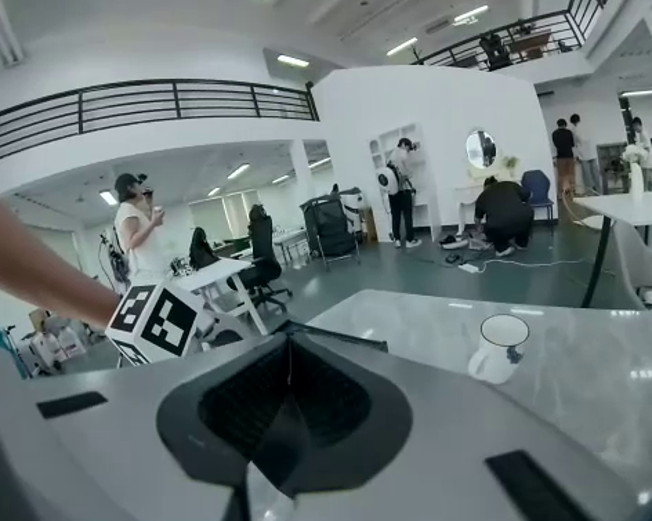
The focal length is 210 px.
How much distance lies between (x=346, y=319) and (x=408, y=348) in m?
0.208

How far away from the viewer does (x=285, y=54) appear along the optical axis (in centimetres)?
405.1

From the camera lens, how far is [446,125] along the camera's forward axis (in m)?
2.763

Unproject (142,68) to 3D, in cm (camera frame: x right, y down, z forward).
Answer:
(-290.1, -311.4, 172.1)

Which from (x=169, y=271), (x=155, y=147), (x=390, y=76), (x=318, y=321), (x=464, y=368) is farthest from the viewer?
(x=390, y=76)

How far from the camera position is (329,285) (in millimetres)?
2684

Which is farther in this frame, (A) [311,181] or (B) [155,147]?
(A) [311,181]

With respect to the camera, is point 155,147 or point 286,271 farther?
point 286,271

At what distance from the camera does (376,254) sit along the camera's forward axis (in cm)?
334.5

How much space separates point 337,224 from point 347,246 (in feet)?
1.293

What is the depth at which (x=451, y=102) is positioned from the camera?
2.561 metres

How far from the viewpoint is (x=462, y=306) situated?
0.526 m

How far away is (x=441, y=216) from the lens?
3.458 metres

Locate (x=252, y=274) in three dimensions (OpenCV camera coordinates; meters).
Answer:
(-0.775, 0.159, 2.117)

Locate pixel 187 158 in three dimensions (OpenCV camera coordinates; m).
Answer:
(-2.560, -1.883, 3.043)

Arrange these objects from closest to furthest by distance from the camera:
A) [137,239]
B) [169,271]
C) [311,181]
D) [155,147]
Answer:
[137,239], [169,271], [155,147], [311,181]

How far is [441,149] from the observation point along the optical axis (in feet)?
9.827

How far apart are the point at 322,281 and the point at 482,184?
9.477 ft

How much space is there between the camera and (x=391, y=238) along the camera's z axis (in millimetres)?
3582

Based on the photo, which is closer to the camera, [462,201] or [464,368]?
[464,368]

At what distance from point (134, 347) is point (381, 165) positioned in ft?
13.691

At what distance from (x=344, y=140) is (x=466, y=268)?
340.3 centimetres

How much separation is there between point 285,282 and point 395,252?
5.784ft
